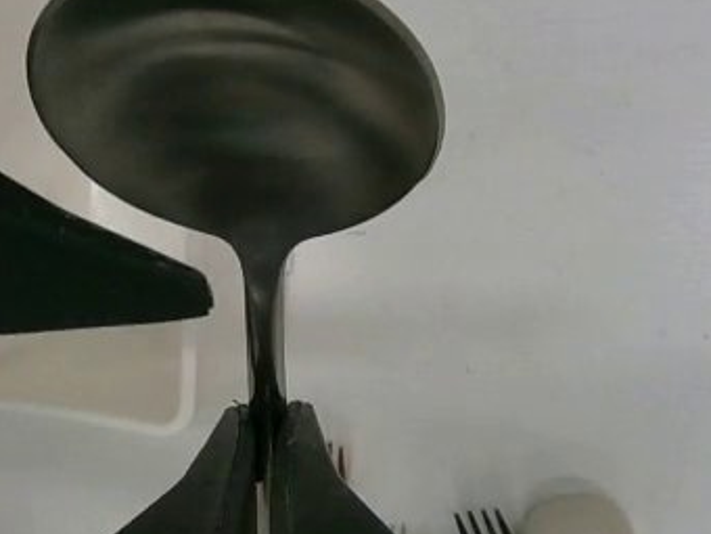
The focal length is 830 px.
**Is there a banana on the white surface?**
No, there isn't.

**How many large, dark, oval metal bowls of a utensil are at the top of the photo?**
Just one

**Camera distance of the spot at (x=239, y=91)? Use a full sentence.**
The spot at (x=239, y=91) appears at a camera distance of 10.6 cm.

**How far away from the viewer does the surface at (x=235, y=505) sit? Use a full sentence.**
Measured from the camera, the surface at (x=235, y=505) is 9.4 cm away.

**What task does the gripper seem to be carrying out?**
It seems to be picking up or moving a metal spoon or ladle.

